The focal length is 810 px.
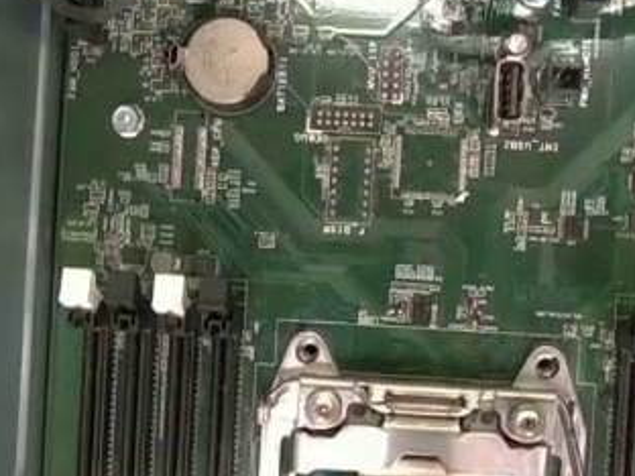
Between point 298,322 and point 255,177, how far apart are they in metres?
0.04

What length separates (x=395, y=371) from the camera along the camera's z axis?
18.8 cm

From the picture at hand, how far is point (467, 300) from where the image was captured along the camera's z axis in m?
0.19

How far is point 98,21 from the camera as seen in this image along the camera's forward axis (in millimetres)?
181

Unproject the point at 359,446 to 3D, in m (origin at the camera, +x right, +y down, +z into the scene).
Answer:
(0.010, 0.047, 0.181)

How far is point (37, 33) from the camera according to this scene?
7.51 inches

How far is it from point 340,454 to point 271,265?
47 millimetres

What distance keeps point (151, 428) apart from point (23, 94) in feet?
0.27

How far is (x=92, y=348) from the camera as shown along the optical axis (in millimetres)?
191

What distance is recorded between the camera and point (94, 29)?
19.9cm

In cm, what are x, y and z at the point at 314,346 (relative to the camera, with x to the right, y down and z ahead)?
(-0.1, 2.6, 19.1)

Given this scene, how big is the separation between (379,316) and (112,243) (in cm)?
6.6

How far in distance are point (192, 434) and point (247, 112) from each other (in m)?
0.08

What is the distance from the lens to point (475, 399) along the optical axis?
18.0cm

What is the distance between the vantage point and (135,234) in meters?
0.20

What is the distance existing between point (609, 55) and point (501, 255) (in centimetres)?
5.3

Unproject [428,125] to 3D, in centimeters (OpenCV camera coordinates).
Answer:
(2.6, -2.6, 19.0)

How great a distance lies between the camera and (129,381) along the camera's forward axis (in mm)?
191
